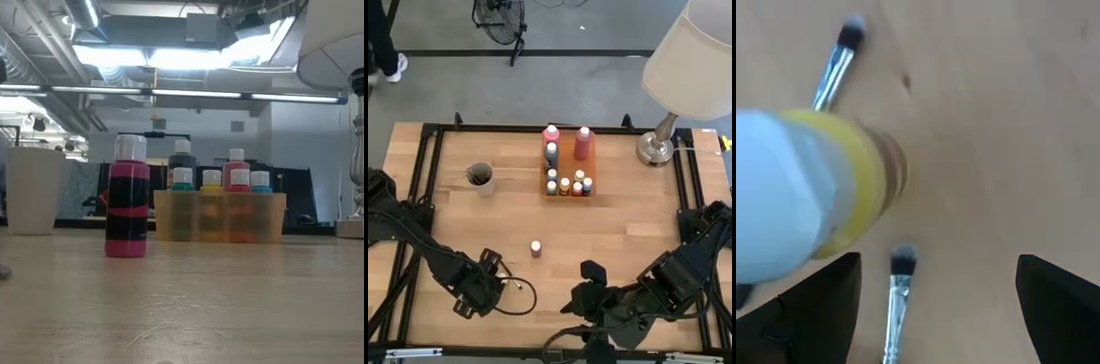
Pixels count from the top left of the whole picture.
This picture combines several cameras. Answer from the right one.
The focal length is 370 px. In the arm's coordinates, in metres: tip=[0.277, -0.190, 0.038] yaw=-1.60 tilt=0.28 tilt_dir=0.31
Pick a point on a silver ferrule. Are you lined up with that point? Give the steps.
Silver ferrule: pixel (896, 309)
Spot straight below the gripper: (939, 242)
Gap right in the picture ≈ -0.018 m
Gap up in the picture ≈ -0.030 m
Picture right, in the arm's axes = (cos(yaw), sin(yaw)) = (cos(-1.60), sin(-1.60)) = (-0.029, -1.000)
Picture up, in the arm's axes = (-sin(yaw), cos(yaw)) = (1.000, -0.029)
Move = gap right · picture right + gap up · picture up = -0.018 · (-0.029, -1.000) + (-0.030) · (1.000, -0.029) = (-0.029, 0.019) m
Target = tip + move = (0.277, -0.190) + (-0.029, 0.019) = (0.248, -0.171) m
Distance to move = √((-0.029)² + 0.019²) = 0.035 m
Lined up (within 0.02 m)? 0.035 ≥ 0.02, so no
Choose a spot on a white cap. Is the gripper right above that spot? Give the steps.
White cap: pixel (766, 192)
Spot straight below the gripper: (939, 242)
Gap right in the picture ≈ -0.025 m
Gap up in the picture ≈ 0.025 m
Picture right, in the arm's axes = (cos(yaw), sin(yaw)) = (cos(-1.60), sin(-1.60)) = (-0.029, -1.000)
Picture up, in the arm's axes = (-sin(yaw), cos(yaw)) = (1.000, -0.029)
Move = gap right · picture right + gap up · picture up = -0.025 · (-0.029, -1.000) + 0.025 · (1.000, -0.029) = (0.026, 0.024) m
Target = tip + move = (0.277, -0.190) + (0.026, 0.024) = (0.303, -0.166) m
Distance to move = √(0.026² + 0.024²) = 0.035 m
Lined up (within 0.02 m)? 0.035 ≥ 0.02, so no
